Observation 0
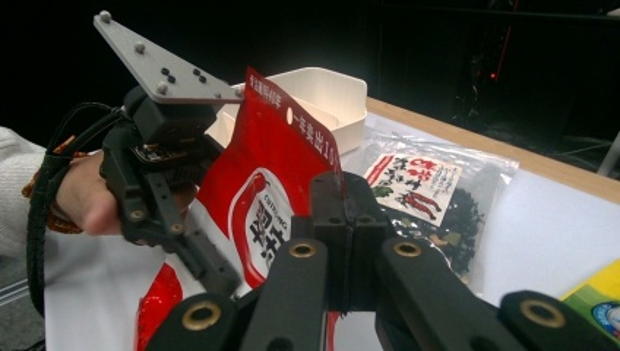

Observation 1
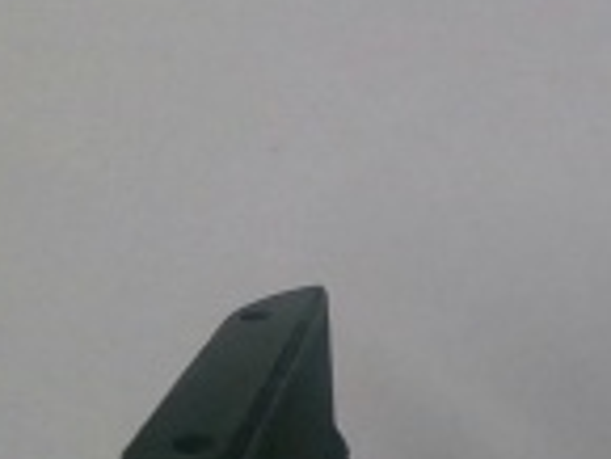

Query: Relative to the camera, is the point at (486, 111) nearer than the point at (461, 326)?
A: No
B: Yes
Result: A
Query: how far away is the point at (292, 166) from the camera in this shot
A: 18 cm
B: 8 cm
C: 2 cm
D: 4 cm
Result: A
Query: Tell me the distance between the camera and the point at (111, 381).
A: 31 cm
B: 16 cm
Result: B
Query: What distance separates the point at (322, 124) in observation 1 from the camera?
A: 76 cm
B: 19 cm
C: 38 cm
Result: B
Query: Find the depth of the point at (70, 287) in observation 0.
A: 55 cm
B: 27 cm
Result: B
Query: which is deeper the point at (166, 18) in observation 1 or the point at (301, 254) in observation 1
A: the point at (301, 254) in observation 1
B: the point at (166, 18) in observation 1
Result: B
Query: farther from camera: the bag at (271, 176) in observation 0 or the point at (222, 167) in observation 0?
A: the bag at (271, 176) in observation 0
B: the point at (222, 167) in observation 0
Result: B
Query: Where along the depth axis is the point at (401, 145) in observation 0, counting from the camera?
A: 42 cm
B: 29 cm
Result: A
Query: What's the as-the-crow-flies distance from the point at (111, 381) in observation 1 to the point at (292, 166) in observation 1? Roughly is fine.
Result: 5 cm
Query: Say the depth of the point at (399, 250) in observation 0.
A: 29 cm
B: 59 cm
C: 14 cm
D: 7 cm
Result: D
